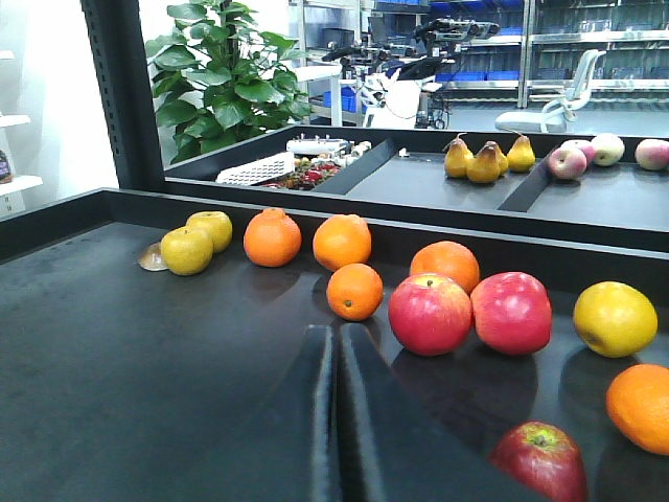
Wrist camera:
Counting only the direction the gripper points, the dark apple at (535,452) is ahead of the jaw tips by 18.0cm.
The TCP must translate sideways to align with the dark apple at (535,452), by 14.0cm to the right.
